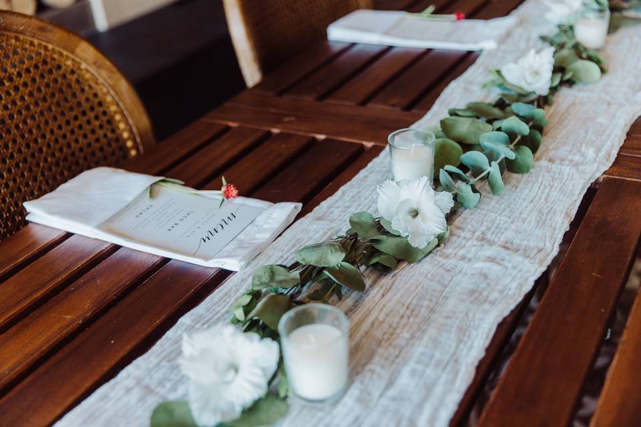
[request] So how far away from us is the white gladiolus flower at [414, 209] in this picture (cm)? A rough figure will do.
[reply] Maybe 101 cm.
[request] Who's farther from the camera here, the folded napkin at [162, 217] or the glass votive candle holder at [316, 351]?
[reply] The folded napkin is farther.
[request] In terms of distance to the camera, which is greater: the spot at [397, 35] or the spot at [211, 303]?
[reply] The spot at [397, 35] is more distant.
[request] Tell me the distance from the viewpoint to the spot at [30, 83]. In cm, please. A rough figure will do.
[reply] Estimated at 128 cm.
